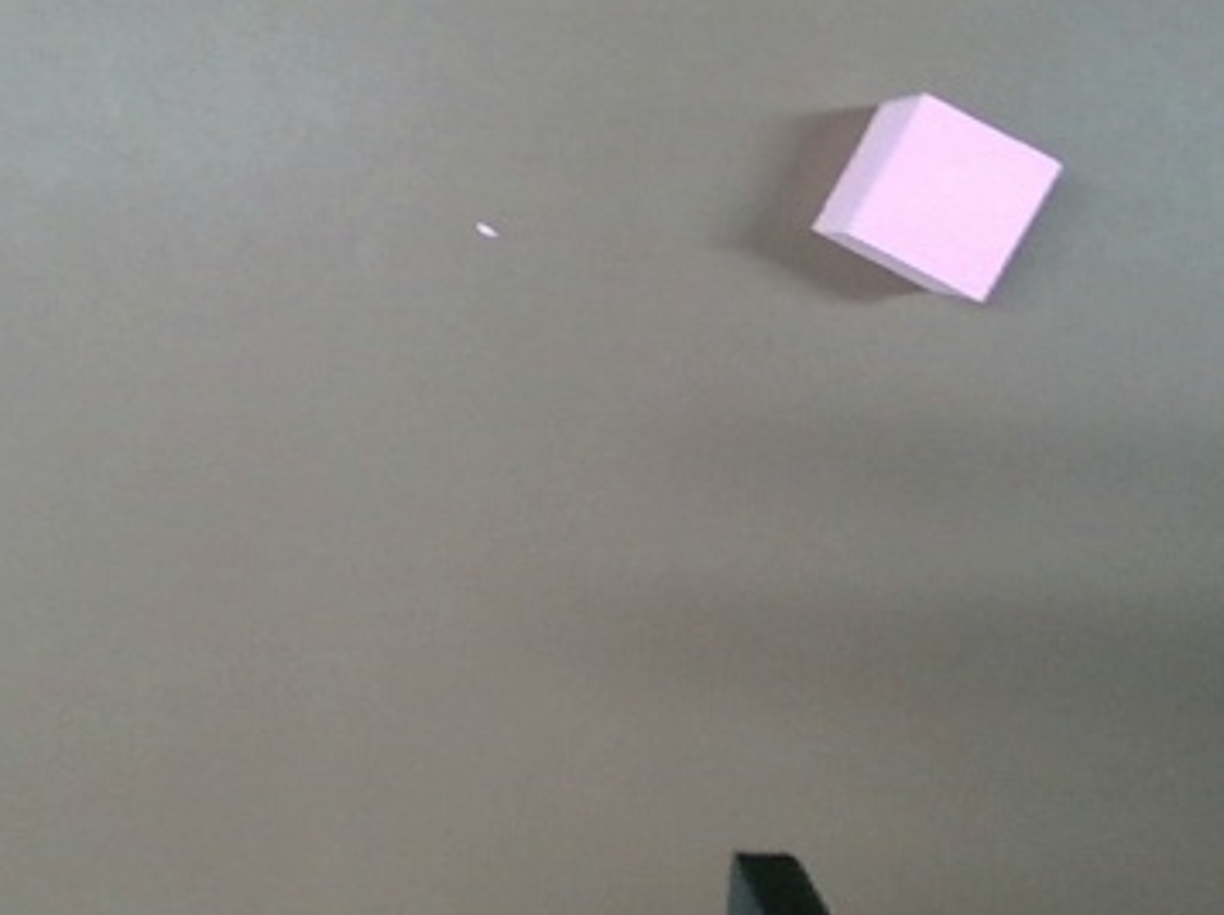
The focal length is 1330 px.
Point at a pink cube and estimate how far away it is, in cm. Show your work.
Position in the image: (941, 197)
Edges: (897, 271), (978, 120)
Span in pixels = √((978 − 897)² + (271 − 120)²) = 171 px
Real span ≈ 6.4 cm
Distance from the camera = focal length × real span ÷ span in pixels = 1330 × 6.4 ÷ 171 = 49.8 cm
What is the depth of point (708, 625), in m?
0.604
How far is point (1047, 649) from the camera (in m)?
0.596
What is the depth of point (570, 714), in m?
0.615
